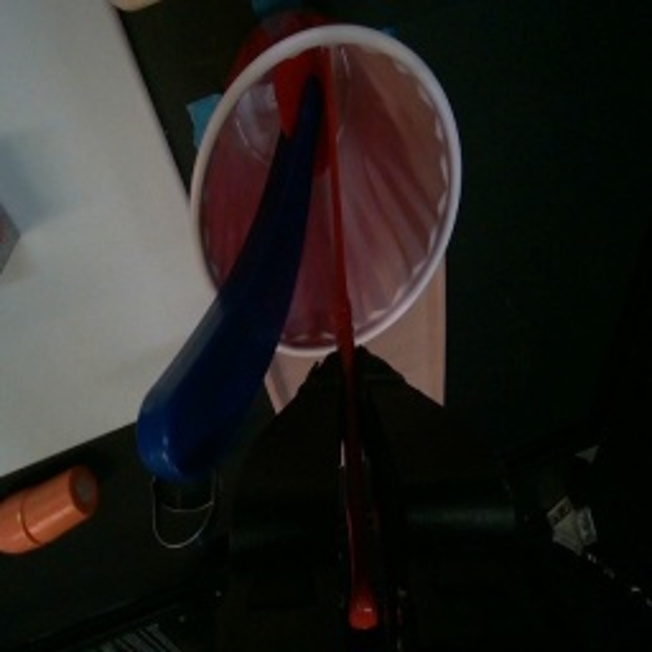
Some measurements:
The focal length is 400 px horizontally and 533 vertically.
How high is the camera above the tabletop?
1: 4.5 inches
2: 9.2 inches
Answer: 2: 9.2 inches
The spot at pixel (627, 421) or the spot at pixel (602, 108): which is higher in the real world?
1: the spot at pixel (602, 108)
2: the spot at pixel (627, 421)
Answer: 2: the spot at pixel (627, 421)
